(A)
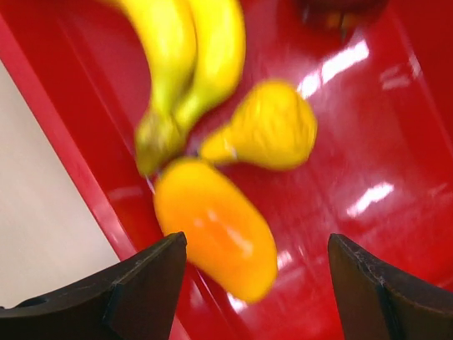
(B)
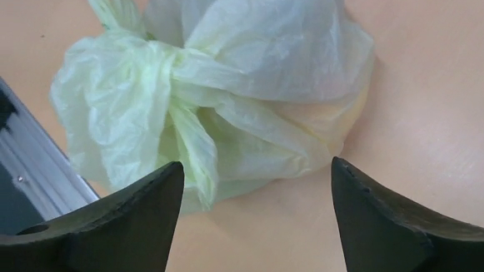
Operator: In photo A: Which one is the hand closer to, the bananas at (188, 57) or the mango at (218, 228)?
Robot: the mango
